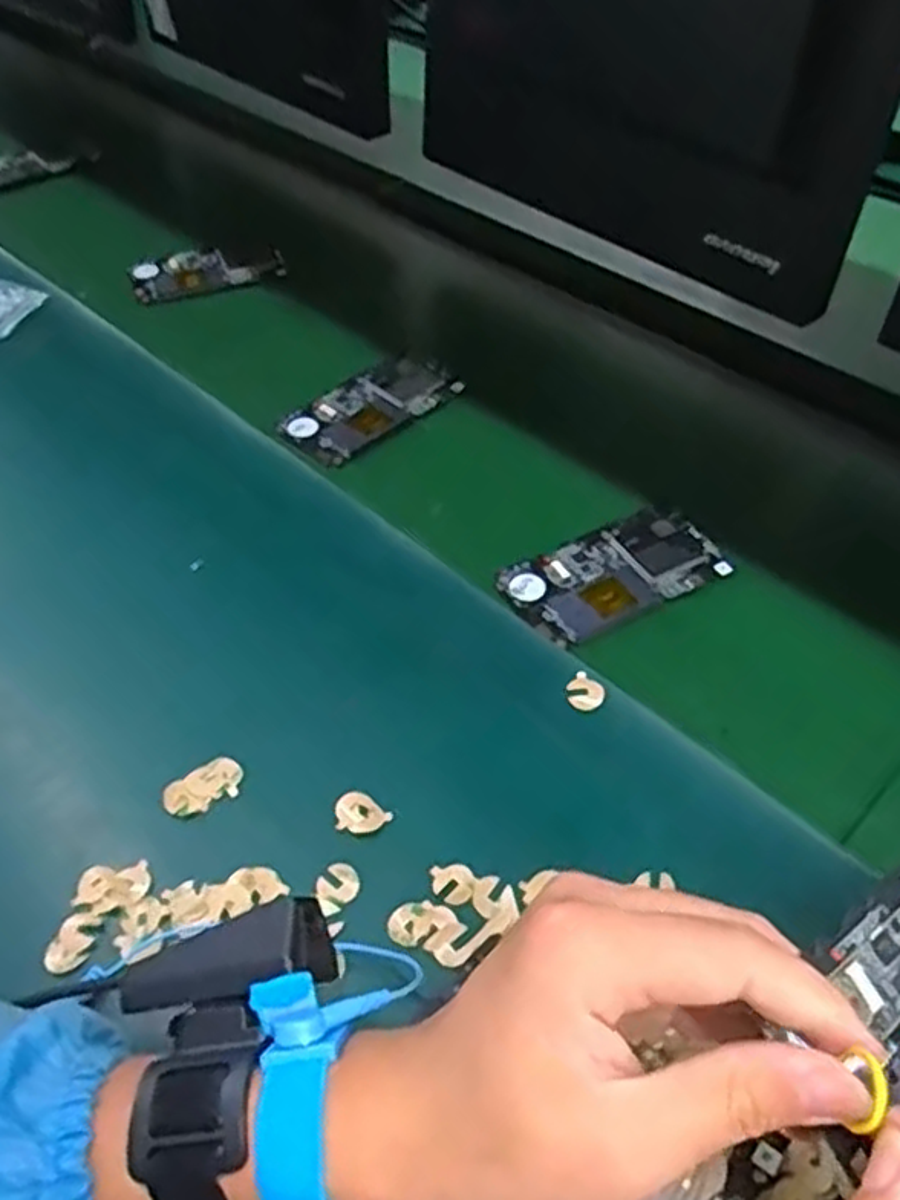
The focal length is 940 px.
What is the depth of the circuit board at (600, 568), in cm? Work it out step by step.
Opposite edges: (516, 613), (704, 533)
Actual size ≈ 11.6 cm
Size in pixels = √((704 − 516)² + (613 − 533)²) = 204 px
Depth = focal length × actual size / size in pixels = 940 × 11.6 / 204 = 53.5 cm
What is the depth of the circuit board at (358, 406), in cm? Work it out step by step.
Opposite edges: (300, 451), (441, 367)
Actual size ≈ 11.3 cm
Size in pixels = √((441 − 300)² + (451 − 367)²) = 164 px
Depth = focal length × actual size / size in pixels = 940 × 11.3 / 164 = 64.8 cm
